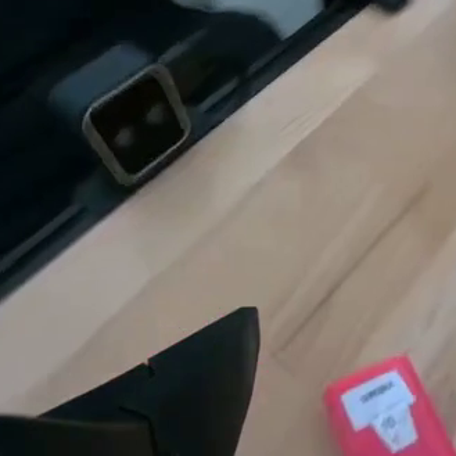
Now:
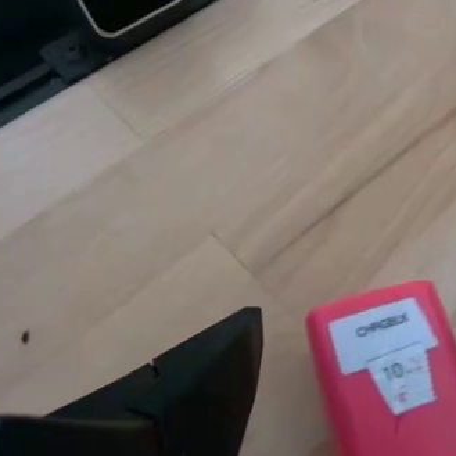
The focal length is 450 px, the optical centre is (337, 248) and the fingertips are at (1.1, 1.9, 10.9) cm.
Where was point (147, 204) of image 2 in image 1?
[181, 312]
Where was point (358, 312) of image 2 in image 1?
[360, 385]
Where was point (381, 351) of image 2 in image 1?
[378, 411]
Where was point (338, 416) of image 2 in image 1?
out of view
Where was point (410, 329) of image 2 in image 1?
[396, 392]
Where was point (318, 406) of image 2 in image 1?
[336, 453]
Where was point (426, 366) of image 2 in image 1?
[409, 416]
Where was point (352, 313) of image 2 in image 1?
[356, 387]
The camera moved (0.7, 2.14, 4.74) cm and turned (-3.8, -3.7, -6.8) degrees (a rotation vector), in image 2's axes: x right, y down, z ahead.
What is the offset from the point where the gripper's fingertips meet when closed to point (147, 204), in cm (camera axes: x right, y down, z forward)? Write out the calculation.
Match in image 1: (181, 312)
Lens distortion: small
Corrected for the turn = (181, 312) rotated by (3.8, 3.7, 6.8) degrees = (209, 264)
Disparity in x = 209 - 147 = 62 px
Pixels from centre = 209 - 337 = -128 px
Depth = (focal length * move right - pixels from centre * move ahead) / disparity = (450 * 0.7 - (-128) * 4.74) / 62 = (315 - (-606.72)) / 62 = 921.72 / 62 = 14.9 cm
Right of the camera = (x - centre x) * depth / focal length = (147 - 337) * 14.9 / 450 = -6.3 cm
Down from the camera = (y - centre y) * depth / focal length = (204 - 248) * 14.9 / 450 = -1.5 cm
Offset = (right, down, depth) - fingertips = (-6.3, -1.5, 14.9) - (1.1, 1.9, 10.9) = (-7.4, -3.4, 4.0) cm
If I closed now, would that point be between the fingertips? no
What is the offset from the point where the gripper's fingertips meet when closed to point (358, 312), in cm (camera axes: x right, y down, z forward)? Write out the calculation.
Match in image 1: (360, 385)
Lens distortion: small
Corrected for the turn = (360, 385) rotated by (3.8, 3.7, 6.8) degrees = (374, 357)
Disparity in y = 357 - 312 = 45 px
Pixels from centre = 357 - 248 = 109 px
Depth = (focal length * move down - pixels from centre * move ahead) / disparity = (450 * 2.14 - 109 * 4.74) / 45 = (963 - 516.66) / 45 = 446.34 / 45 = 9.9 cm
Right of the camera = (x - centre x) * depth / focal length = (358 - 337) * 9.9 / 450 = 0.5 cm
Down from the camera = (y - centre y) * depth / focal length = (312 - 248) * 9.9 / 450 = 1.4 cm
Offset = (right, down, depth) - fingertips = (0.5, 1.4, 9.9) - (1.1, 1.9, 10.9) = (-0.6, -0.5, -1.0) cm
If I closed now, would that point be between the fingertips? yes
